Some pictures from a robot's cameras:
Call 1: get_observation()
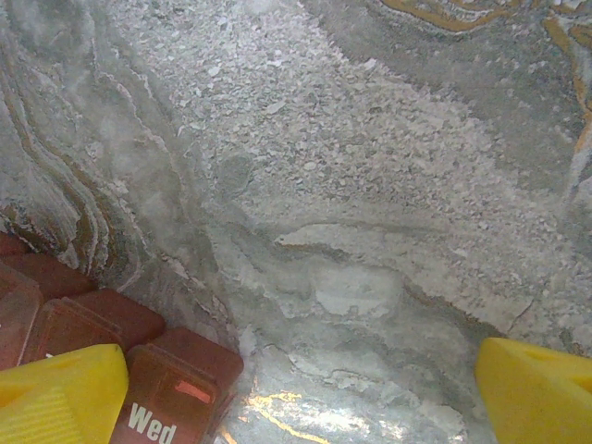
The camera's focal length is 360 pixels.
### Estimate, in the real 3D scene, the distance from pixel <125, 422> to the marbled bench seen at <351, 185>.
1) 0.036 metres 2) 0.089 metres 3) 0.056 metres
2

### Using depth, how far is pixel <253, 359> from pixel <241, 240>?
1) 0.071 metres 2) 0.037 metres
2

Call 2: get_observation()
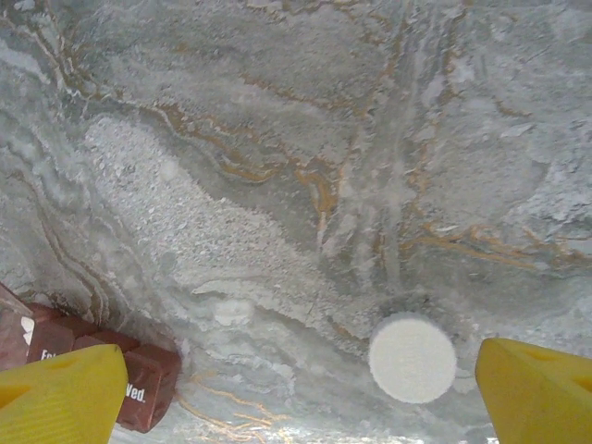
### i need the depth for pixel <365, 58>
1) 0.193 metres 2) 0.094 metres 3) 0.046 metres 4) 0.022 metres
1

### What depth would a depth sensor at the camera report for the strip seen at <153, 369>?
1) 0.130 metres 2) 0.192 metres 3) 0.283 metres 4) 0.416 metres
2

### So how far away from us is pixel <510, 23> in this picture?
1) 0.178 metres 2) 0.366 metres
1

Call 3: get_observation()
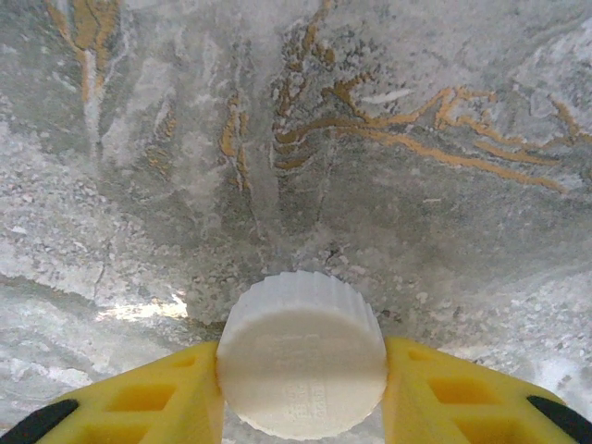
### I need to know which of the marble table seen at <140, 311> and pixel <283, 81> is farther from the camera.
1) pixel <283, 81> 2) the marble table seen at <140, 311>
2

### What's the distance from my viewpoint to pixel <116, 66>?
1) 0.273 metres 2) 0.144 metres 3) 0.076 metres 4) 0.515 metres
3

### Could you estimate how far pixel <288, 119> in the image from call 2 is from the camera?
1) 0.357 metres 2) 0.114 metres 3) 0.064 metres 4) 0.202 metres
4

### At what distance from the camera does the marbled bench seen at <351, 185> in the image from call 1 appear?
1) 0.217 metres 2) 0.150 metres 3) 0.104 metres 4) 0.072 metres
3

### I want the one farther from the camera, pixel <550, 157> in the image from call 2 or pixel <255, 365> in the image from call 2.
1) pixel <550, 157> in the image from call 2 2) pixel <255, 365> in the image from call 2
2

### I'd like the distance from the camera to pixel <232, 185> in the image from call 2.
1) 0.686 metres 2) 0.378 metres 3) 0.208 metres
3

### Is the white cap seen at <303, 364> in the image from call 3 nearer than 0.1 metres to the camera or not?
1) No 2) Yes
2

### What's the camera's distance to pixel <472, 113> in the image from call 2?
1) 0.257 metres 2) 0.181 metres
2

